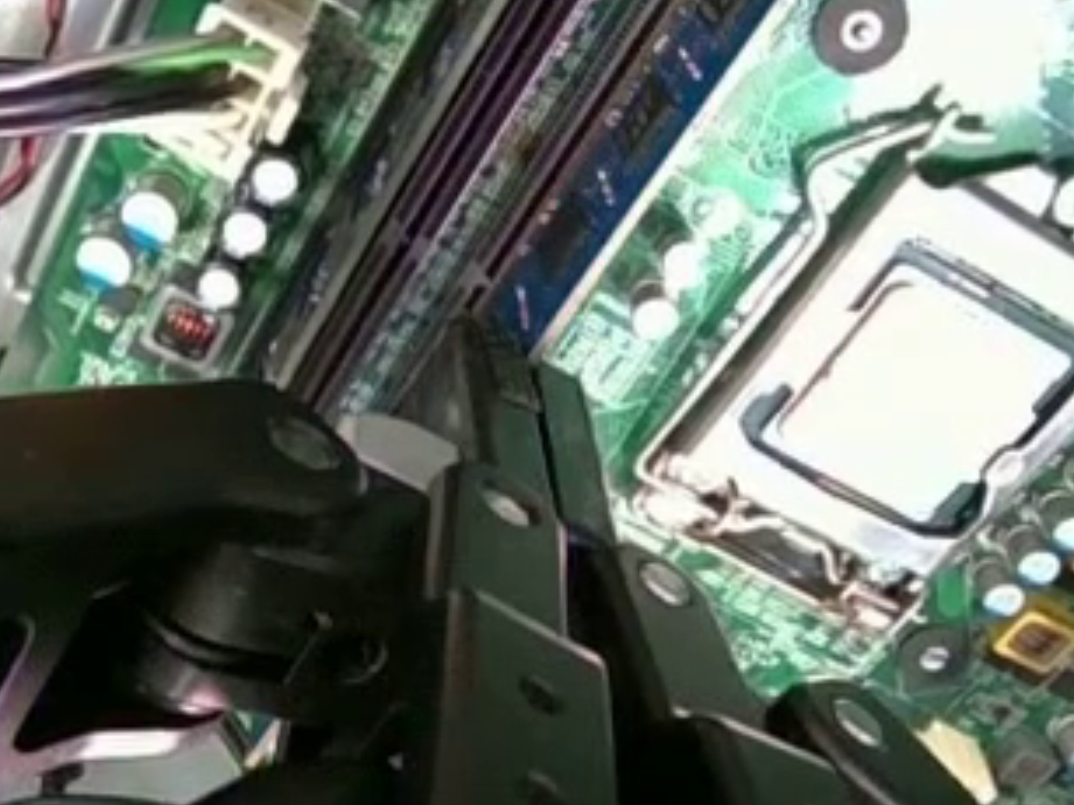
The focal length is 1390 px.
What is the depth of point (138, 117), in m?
0.152
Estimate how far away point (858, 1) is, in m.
0.173
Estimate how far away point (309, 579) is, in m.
0.113
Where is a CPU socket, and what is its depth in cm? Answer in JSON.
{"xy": [935, 334], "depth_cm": 19.3}
